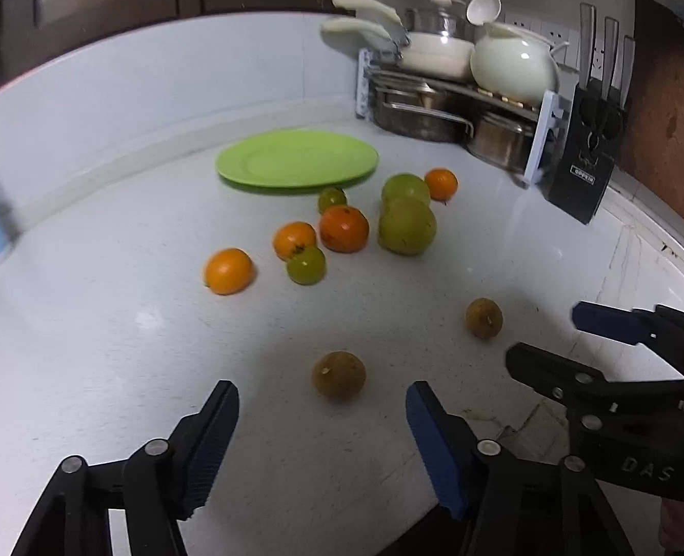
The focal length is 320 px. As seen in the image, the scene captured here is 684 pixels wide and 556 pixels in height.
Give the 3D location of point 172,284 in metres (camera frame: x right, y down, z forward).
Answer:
(-0.140, 0.003, 0.234)

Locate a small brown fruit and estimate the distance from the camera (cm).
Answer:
(339, 375), 15.9 cm

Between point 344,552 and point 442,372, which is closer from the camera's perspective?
point 344,552

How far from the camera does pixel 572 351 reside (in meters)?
0.202

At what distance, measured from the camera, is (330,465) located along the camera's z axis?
0.460 ft

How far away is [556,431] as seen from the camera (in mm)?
152

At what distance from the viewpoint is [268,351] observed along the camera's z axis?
0.192 m

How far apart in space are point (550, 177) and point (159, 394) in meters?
0.631

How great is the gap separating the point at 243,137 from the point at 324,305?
0.443m

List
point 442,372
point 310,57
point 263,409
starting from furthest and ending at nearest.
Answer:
point 310,57 > point 442,372 > point 263,409

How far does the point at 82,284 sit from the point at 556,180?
62.8 centimetres

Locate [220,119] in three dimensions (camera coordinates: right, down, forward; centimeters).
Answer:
(-21.0, -28.8, 48.2)

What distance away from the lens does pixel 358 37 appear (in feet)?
1.766

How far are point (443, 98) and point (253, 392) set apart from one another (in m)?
0.568

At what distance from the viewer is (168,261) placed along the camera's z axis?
0.836 ft

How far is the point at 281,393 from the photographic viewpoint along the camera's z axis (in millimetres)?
171

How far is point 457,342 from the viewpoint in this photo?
0.674 ft

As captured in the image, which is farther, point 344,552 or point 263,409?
point 263,409
